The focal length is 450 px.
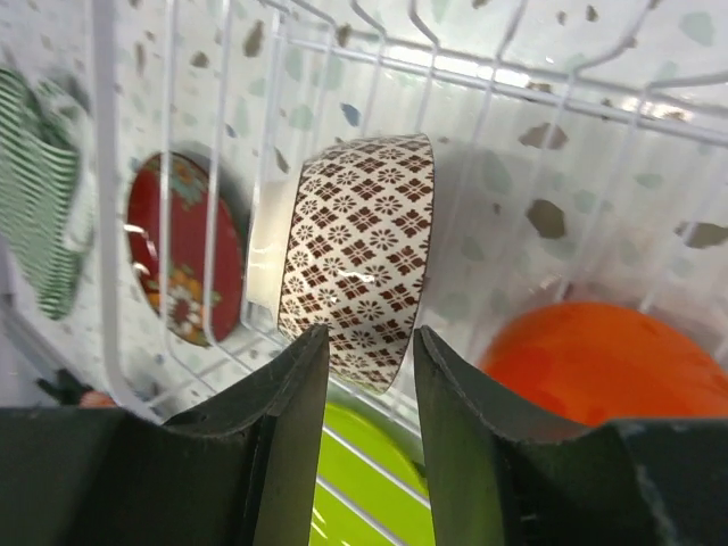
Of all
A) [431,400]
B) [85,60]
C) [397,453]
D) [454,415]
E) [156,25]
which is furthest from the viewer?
[85,60]

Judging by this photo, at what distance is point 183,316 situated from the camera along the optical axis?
1.295 ft

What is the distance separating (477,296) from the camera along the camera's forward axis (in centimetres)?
24.3

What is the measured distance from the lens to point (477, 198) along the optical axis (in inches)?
9.06

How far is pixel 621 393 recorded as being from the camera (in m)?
0.149

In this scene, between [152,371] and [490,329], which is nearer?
[490,329]

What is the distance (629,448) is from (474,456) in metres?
0.031

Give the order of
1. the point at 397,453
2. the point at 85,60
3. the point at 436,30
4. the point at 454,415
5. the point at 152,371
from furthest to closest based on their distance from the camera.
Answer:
1. the point at 152,371
2. the point at 85,60
3. the point at 397,453
4. the point at 436,30
5. the point at 454,415

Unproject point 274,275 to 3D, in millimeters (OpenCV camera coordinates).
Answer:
(-35, -1, 160)

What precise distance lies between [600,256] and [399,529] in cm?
23.0

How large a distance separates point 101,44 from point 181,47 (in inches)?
6.25

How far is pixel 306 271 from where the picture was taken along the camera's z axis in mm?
151

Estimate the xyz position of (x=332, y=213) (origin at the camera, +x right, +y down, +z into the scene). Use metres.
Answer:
(-0.013, -0.022, 0.148)

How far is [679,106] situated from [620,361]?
0.104 metres

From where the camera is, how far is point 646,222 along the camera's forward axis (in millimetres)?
190

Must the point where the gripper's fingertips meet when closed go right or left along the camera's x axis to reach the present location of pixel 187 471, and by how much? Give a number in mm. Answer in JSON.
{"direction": "left", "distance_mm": 18}

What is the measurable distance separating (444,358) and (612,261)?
133mm

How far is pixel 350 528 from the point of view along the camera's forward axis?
1.124ft

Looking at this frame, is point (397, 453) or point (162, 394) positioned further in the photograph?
point (162, 394)

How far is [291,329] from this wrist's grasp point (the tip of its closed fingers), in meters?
0.031

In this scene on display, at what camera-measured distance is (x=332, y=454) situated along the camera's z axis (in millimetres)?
333

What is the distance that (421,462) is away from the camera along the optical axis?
28.8 cm

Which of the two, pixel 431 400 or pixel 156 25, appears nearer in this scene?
pixel 431 400

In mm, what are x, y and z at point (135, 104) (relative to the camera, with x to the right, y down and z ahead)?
(-204, -151, 380)

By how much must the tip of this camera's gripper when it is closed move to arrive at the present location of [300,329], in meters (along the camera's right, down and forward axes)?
(-0.024, -0.001, 0.008)

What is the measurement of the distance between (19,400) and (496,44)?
96.1 cm

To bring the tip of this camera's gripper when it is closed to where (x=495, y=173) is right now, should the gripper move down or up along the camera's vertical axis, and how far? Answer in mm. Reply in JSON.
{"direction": "up", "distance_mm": 71}
